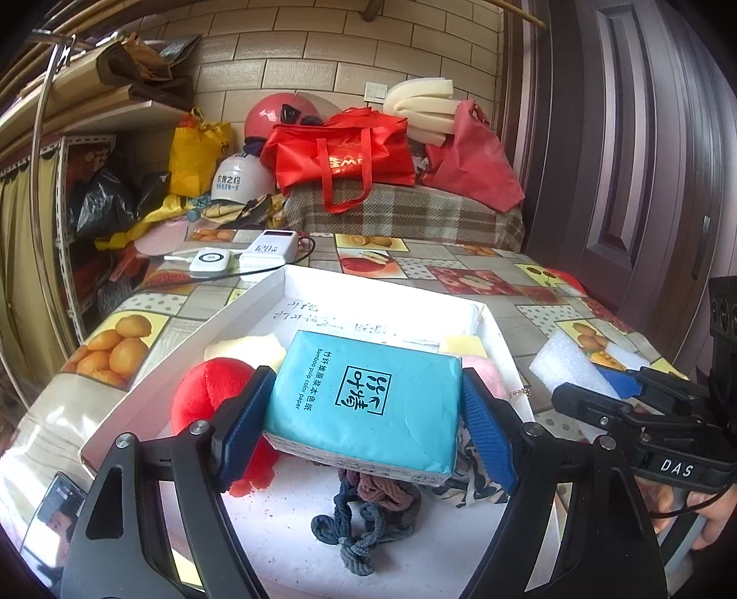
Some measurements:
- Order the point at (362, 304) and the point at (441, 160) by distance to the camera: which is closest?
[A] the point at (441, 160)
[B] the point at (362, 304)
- B
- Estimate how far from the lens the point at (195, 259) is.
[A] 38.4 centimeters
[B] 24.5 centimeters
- A
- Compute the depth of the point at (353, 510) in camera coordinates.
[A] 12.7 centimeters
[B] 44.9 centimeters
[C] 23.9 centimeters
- A
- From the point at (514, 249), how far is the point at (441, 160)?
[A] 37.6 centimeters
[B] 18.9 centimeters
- A
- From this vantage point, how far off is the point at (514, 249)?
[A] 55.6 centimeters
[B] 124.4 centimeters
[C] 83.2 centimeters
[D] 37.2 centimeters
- C
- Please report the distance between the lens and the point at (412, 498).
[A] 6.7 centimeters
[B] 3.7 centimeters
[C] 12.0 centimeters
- C
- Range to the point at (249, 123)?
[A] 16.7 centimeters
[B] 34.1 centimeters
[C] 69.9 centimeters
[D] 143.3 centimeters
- C
